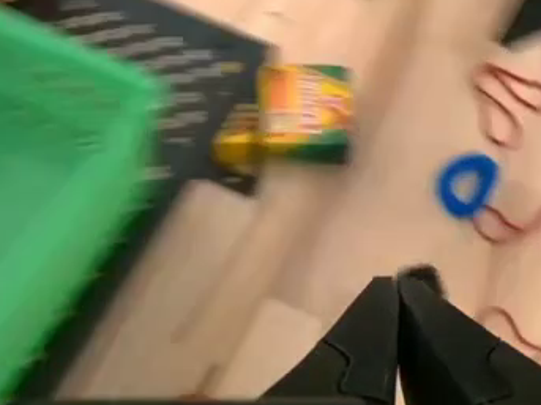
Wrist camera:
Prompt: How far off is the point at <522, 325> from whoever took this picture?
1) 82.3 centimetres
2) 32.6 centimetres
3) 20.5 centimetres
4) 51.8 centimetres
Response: 2

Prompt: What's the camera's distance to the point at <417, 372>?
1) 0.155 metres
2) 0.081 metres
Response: 2

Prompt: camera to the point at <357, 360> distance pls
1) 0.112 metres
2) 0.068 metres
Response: 2

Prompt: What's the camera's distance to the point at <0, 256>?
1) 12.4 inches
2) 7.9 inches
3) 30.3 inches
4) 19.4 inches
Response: 2

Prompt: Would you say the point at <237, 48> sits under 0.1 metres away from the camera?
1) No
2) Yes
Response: 1

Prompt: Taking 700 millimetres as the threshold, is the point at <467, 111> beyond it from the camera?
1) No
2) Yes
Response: 1

